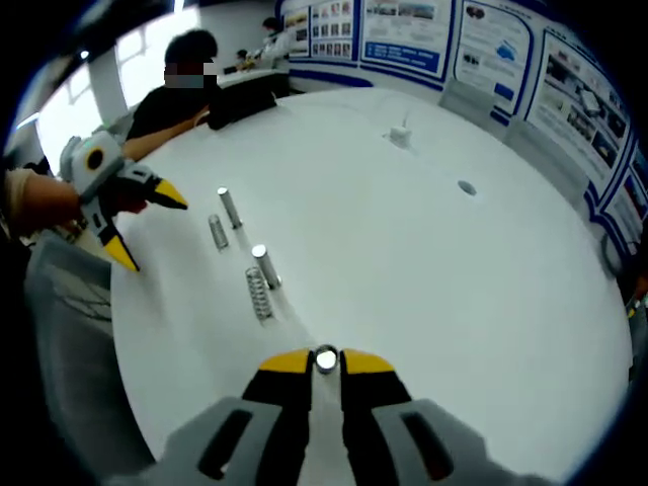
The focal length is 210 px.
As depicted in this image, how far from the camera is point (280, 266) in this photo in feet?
0.722

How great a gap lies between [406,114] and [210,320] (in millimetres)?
712

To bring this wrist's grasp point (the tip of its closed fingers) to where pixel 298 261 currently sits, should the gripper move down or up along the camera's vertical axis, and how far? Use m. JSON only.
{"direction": "up", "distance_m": 0.049}

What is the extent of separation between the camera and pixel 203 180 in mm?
321

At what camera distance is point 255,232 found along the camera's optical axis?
0.813 feet

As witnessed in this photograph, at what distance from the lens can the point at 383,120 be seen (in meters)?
0.482

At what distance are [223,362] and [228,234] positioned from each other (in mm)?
154

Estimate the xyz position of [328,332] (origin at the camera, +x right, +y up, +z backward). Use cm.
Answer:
(0.1, -7.4, -18.0)

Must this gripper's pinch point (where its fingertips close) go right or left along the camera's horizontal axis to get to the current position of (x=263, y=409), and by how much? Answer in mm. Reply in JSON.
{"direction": "left", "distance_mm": 24}

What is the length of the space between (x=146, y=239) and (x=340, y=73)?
329.2 centimetres

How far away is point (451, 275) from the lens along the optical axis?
0.214m

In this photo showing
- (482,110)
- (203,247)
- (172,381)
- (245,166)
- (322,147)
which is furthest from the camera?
(482,110)

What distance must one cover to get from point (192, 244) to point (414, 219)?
0.293m

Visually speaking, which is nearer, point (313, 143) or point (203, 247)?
point (203, 247)

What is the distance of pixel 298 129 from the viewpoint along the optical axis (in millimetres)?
432

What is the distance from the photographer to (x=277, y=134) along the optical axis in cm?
41.9

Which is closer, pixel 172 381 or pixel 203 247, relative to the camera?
pixel 172 381

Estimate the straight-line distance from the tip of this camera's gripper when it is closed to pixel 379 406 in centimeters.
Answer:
7.1

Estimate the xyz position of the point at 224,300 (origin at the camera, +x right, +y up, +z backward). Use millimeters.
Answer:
(-105, -51, -195)

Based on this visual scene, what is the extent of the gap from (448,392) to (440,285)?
11.5cm

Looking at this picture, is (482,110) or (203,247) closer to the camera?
(203,247)

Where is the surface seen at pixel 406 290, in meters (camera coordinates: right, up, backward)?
(0.081, -0.041, -0.205)

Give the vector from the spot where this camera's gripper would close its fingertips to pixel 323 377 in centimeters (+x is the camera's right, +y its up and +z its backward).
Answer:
(-0.8, -4.5, -3.1)

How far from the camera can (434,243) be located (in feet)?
0.789

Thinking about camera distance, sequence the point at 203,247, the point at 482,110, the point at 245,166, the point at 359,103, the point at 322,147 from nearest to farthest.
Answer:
the point at 203,247 < the point at 245,166 < the point at 322,147 < the point at 359,103 < the point at 482,110

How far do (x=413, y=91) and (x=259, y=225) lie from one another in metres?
2.430

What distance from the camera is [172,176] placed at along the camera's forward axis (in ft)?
1.122
